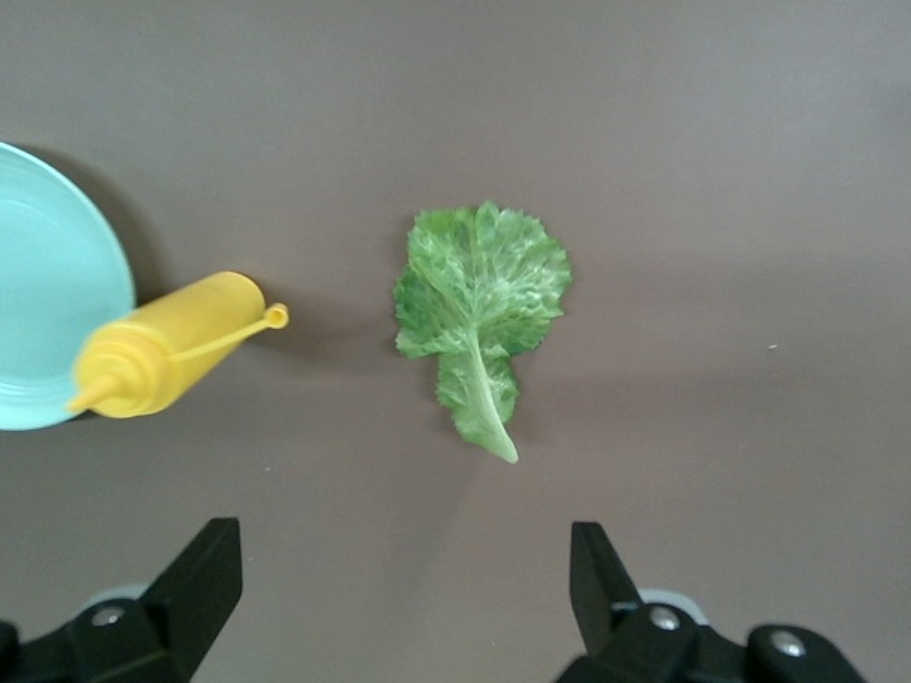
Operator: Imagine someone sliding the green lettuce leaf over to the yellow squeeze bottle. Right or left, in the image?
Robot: left
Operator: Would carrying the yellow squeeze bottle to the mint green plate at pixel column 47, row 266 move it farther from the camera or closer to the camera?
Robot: farther
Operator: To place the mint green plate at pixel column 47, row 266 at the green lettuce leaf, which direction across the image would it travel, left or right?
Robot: right
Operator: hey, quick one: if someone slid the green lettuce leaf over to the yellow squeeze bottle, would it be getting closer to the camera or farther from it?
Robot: closer
